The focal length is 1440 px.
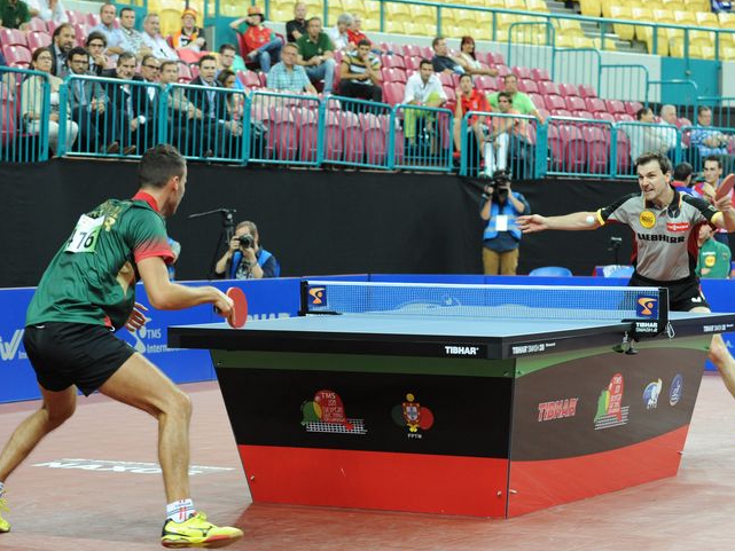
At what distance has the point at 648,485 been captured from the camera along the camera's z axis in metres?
8.74

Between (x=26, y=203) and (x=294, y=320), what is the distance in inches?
284

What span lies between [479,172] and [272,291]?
5786 mm

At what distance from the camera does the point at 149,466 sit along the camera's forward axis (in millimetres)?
9343

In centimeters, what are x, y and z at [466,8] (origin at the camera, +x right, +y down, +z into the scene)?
(165, -446, 2399)

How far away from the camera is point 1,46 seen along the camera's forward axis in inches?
627

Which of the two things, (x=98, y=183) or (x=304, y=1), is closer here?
(x=98, y=183)

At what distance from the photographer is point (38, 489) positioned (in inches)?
334

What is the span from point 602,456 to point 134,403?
295 cm

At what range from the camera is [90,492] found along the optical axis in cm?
839

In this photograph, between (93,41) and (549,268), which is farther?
(549,268)

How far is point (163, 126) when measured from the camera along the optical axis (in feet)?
51.6

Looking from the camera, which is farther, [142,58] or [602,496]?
[142,58]

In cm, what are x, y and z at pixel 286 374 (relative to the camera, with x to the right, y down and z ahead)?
(-44, 53, 769)

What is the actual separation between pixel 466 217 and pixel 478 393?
13.0m

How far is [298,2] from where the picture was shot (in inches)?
868

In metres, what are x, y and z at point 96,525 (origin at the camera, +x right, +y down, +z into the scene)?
(-1.39, 1.28, 7.38)

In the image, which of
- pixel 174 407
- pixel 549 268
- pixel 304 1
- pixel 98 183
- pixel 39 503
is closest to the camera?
pixel 174 407

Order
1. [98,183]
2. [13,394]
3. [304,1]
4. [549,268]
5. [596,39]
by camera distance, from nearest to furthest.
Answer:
[13,394] → [98,183] → [549,268] → [304,1] → [596,39]

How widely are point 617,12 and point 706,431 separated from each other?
1841 cm

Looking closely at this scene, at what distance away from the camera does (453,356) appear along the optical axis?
22.7 feet

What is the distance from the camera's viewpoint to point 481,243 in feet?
67.1

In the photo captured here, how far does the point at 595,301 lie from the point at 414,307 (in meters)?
1.19
